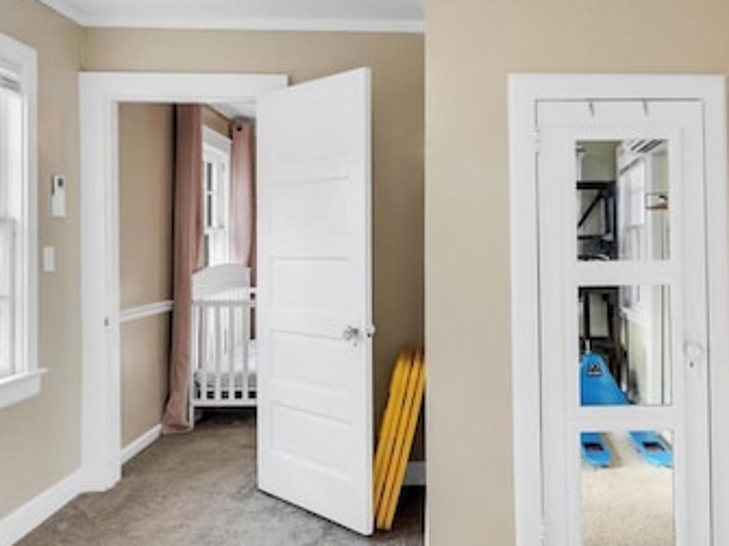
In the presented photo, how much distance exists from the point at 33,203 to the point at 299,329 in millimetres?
1345

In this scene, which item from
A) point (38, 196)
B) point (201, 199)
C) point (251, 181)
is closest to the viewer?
point (38, 196)

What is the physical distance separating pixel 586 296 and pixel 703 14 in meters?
1.18

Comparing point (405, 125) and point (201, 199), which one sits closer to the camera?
point (405, 125)

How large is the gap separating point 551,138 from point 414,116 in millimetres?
1239

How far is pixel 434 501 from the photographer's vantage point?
2493 millimetres

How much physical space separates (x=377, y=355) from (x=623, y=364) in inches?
58.1

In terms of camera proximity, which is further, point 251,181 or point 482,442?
point 251,181

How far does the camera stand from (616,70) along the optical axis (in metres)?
2.33

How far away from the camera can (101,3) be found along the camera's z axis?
3.35 m

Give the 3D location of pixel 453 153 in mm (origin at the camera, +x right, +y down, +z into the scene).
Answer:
(348, -458, 2430)

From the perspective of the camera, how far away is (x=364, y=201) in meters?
2.91

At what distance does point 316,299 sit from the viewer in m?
3.16

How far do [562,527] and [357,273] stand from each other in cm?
134

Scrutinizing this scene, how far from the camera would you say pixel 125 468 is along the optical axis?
4021mm

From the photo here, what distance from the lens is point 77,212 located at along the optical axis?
357 cm

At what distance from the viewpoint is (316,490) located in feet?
10.5

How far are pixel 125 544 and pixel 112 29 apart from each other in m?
2.53

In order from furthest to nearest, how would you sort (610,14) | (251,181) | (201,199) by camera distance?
(251,181)
(201,199)
(610,14)

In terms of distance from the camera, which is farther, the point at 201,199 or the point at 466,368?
the point at 201,199

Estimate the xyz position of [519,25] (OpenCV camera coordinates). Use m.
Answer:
(0.60, -0.95, 2.38)

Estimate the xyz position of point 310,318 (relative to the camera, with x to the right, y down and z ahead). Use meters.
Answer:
(-0.24, 0.21, 3.19)

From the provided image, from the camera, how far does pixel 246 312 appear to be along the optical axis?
4910mm
